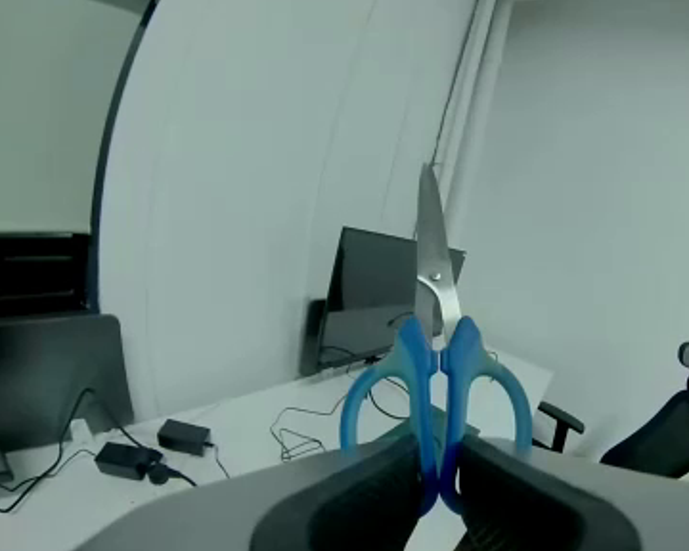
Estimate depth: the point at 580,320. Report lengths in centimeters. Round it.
~104 centimeters
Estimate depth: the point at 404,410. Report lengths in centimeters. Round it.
~76 centimeters
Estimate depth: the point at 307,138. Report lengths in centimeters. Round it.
~81 centimeters
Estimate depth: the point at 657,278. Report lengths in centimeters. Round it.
~80 centimeters
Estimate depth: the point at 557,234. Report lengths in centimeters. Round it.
~114 centimeters
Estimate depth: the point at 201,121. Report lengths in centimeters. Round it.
~61 centimeters
